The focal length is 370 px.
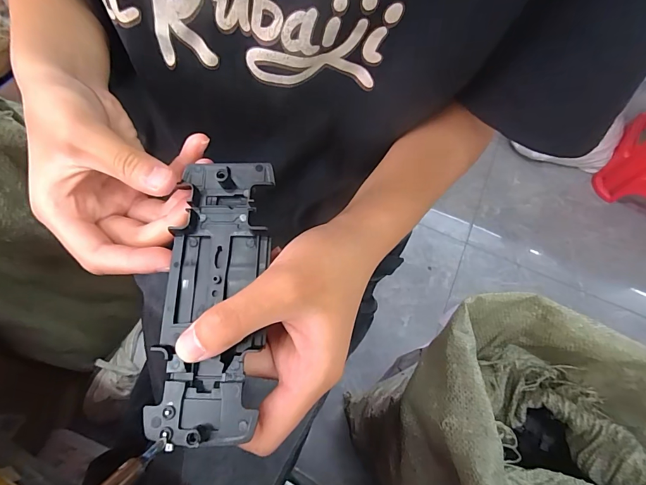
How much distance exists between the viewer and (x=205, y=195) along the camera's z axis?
183mm

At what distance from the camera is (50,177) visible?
180 mm

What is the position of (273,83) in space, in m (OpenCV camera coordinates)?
(-0.037, -0.116, 0.268)

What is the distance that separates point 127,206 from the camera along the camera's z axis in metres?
0.207

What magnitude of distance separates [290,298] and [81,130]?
12.7 centimetres

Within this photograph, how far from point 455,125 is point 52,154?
25.1 centimetres

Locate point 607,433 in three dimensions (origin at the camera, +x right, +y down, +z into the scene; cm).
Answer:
(34.6, 23.3, 45.8)

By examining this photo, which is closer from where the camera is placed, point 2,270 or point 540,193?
point 2,270

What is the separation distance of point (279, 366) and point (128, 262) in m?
0.087

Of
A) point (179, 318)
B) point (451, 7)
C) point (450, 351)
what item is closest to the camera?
point (179, 318)

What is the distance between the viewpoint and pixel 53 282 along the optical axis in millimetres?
562

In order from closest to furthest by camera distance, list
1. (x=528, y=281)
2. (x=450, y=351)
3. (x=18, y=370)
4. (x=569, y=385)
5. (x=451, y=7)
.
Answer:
(x=451, y=7)
(x=450, y=351)
(x=569, y=385)
(x=18, y=370)
(x=528, y=281)

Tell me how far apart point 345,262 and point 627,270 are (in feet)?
4.363

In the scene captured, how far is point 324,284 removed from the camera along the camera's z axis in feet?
0.535

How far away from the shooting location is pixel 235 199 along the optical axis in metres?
0.182

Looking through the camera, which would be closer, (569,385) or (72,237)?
(72,237)

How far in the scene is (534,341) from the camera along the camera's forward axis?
1.597 ft

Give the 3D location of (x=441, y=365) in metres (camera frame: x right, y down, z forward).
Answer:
(0.127, 0.132, 0.400)

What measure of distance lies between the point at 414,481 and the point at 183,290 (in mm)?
403

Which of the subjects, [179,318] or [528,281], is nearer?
[179,318]

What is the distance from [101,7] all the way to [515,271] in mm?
1106

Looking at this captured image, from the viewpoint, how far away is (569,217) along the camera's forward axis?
1169 mm

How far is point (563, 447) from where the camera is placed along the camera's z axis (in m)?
0.522
